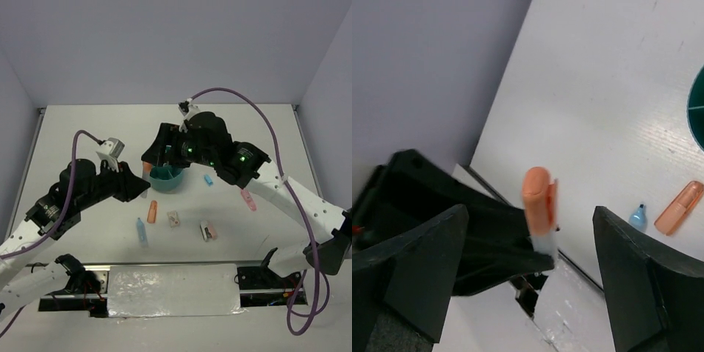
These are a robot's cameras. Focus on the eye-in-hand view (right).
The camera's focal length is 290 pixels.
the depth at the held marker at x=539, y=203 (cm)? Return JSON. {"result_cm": 16.0}
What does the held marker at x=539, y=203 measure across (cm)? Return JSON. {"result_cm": 1.9}
